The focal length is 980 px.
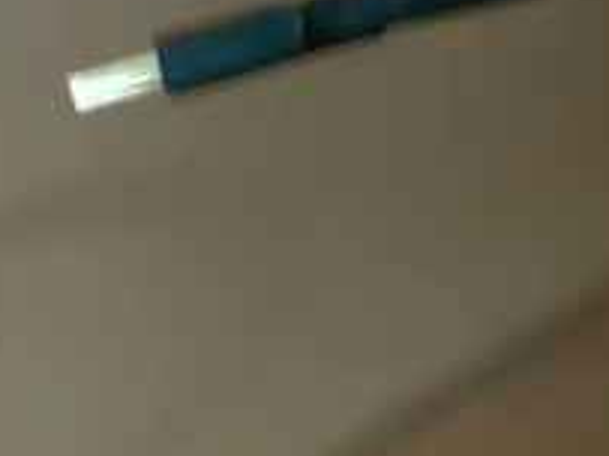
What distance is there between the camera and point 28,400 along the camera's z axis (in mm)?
324

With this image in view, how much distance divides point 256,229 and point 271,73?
0.060 m

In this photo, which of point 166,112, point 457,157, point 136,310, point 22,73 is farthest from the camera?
point 457,157

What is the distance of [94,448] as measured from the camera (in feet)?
1.172

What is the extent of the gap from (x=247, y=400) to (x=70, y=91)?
167 millimetres

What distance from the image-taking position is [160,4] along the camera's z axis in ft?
0.840

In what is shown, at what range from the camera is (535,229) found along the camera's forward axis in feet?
1.312

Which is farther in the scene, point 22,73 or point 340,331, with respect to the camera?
point 340,331

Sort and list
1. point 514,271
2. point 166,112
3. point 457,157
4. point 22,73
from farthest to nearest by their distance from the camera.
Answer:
point 514,271
point 457,157
point 166,112
point 22,73

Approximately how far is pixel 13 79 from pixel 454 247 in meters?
0.194

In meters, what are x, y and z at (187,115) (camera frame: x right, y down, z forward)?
(-0.034, -0.032, 0.282)

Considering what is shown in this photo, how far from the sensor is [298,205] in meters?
0.327

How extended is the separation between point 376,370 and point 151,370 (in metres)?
0.109

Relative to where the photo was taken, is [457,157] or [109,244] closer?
[109,244]

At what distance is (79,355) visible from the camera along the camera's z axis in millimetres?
322

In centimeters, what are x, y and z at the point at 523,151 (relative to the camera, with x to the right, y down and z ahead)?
(7.8, -2.7, 36.6)

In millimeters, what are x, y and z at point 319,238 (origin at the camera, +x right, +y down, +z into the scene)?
(4, 4, 343)

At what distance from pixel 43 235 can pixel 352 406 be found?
185 mm

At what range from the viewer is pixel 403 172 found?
34.3 centimetres

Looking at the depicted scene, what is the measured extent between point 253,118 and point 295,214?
4.7 centimetres

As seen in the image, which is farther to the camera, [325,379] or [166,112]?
[325,379]

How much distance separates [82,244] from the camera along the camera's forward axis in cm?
29.3

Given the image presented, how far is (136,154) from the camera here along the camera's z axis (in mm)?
283
